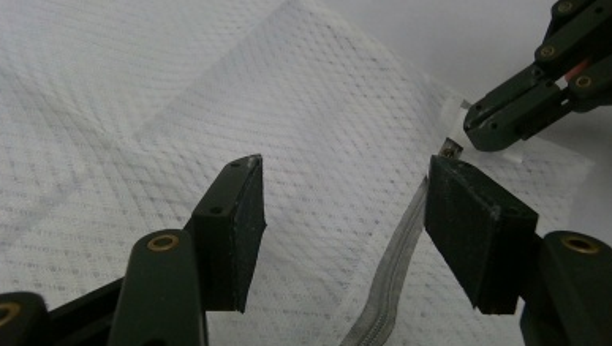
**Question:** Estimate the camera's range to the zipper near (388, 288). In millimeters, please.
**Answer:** about 149 millimeters

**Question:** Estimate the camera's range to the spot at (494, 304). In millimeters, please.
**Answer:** about 75 millimeters

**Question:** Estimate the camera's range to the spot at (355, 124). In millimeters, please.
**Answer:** about 185 millimeters

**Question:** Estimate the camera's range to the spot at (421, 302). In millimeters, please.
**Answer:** about 149 millimeters

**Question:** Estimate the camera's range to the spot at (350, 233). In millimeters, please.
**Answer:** about 157 millimeters

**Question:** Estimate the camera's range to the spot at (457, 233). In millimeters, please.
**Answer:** about 86 millimeters

